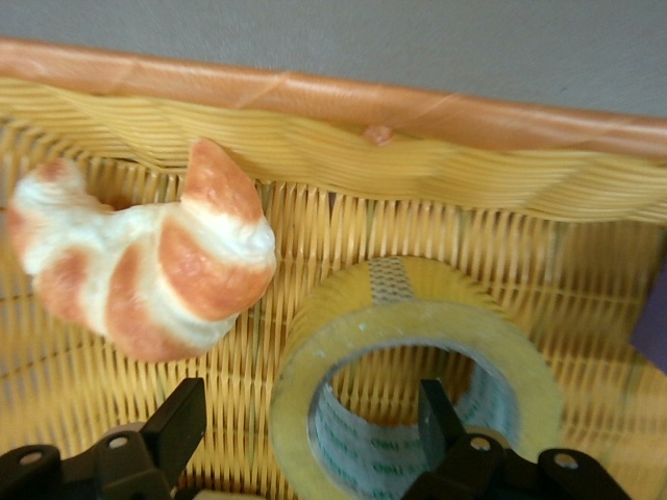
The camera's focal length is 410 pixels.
[request] Report the depth value at the surface at (632, 470).
[reply] 0.209 m
[request] Report the depth value at the surface at (392, 147).
[reply] 0.125 m
[request] Report the depth value at the surface at (419, 53).
[reply] 0.160 m
[request] Report the depth value at the surface at (402, 179).
[reply] 0.152 m
[request] Report the depth value at the surface at (615, 277).
[reply] 0.182 m
[request] Report the depth value at the surface at (69, 44).
[reply] 0.165 m
[request] What is the depth value of the surface at (601, 191)?
[reply] 0.140 m
[request] How distant is the surface at (69, 44) from the surface at (601, 191)?
[reply] 0.214 m
